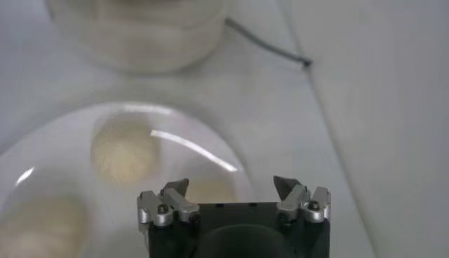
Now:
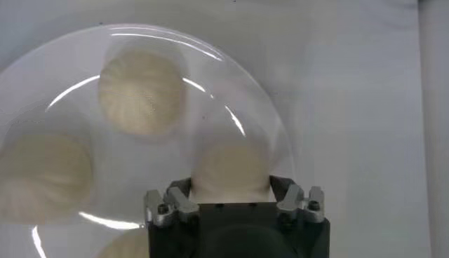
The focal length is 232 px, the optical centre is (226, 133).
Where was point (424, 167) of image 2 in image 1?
[343, 174]
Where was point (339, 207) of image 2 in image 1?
hidden
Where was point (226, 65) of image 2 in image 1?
[187, 123]
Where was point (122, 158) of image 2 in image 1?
[111, 209]
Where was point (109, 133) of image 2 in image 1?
[97, 190]
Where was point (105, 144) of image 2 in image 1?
[95, 199]
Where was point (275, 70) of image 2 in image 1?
[223, 123]
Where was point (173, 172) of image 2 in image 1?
hidden
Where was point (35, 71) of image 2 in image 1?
[33, 148]
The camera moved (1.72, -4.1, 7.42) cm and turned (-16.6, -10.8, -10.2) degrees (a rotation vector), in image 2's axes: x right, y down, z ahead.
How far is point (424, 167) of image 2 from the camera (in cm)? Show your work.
In image 1: (343, 174)
Lens distortion: small
Without the rotation = (343, 174) rotated by (16.6, 10.8, 10.2) degrees = (396, 133)
Disparity in y = 133 − 167 = -34 px
Pixels from centre = 133 − 133 = 0 px
Depth = (focal length × move down − pixels from centre × move ahead) ÷ disparity = (232 × (-4.1) − 0 × 7.42) ÷ (-34) = (-951.2 − 0) ÷ (-34) = -951.2 ÷ (-34) = 28.0 cm
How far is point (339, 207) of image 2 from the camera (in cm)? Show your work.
In image 1: hidden, so can't triangulate
Depth by eye ≈ 26.8 cm
